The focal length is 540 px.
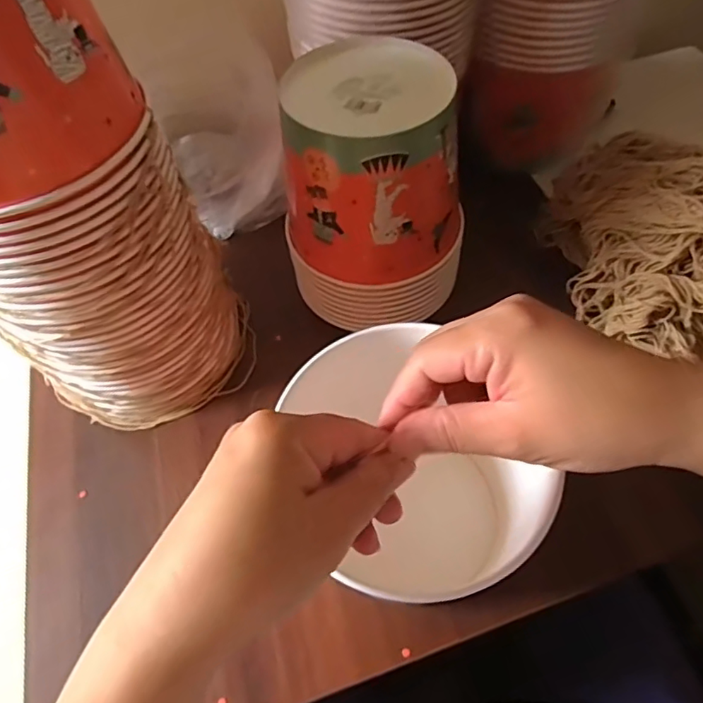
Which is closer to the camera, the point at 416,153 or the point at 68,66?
the point at 68,66

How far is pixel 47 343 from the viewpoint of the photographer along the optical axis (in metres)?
0.389

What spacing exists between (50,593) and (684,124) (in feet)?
2.843

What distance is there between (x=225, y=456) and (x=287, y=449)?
0.025 meters

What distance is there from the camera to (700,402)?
0.660 ft

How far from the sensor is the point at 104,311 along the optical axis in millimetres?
369

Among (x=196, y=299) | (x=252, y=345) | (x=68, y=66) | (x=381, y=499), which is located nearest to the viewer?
(x=381, y=499)

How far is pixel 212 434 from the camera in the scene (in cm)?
46.3

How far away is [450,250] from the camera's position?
18.88 inches

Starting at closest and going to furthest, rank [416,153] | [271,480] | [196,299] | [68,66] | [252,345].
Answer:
[271,480] → [68,66] → [416,153] → [196,299] → [252,345]

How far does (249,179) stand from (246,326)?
0.541ft

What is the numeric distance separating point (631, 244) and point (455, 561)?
318mm

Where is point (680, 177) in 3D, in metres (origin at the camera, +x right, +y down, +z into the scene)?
(0.291, -0.154, 0.469)

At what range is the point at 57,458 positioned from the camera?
18.32 inches

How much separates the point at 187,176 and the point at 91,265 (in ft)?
0.919

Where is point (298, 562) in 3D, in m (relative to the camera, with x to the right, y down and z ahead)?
(-0.019, 0.076, 0.196)

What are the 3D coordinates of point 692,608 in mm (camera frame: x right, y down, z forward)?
(480, 362, 752)

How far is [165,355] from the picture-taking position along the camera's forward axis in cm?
42.7

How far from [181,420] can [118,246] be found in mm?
188

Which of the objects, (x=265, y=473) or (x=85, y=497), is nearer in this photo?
(x=265, y=473)

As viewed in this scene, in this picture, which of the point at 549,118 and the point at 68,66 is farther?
the point at 549,118

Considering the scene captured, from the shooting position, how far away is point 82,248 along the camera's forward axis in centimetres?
33.2

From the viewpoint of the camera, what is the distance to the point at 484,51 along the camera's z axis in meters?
0.504
